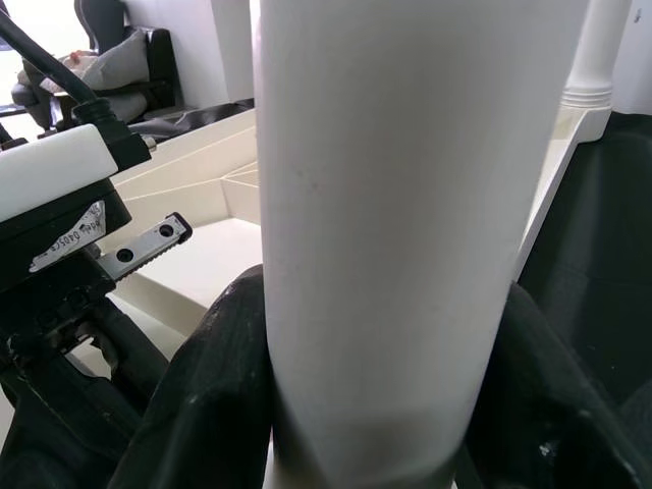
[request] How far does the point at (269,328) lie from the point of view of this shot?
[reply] 2.4 inches
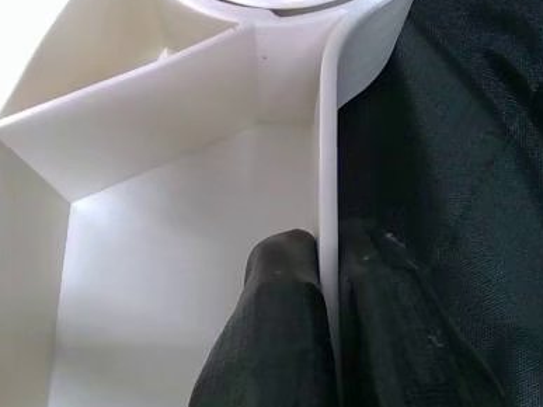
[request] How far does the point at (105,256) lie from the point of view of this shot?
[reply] 5.3 inches
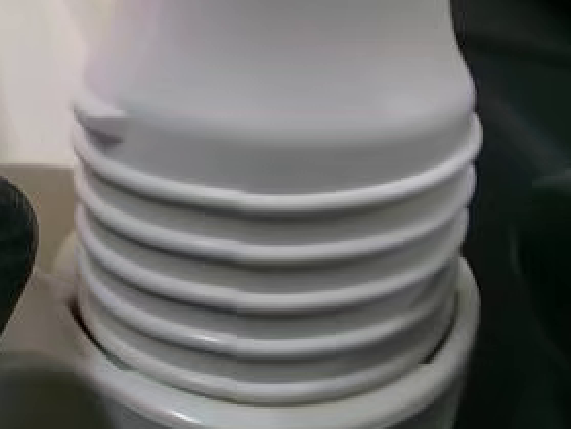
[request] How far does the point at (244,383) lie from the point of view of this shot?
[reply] 3.8 inches
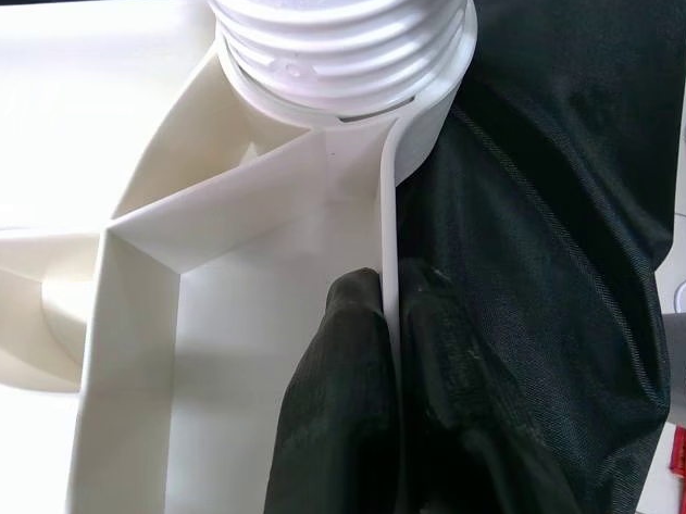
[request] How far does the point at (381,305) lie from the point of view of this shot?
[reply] 2.9 inches
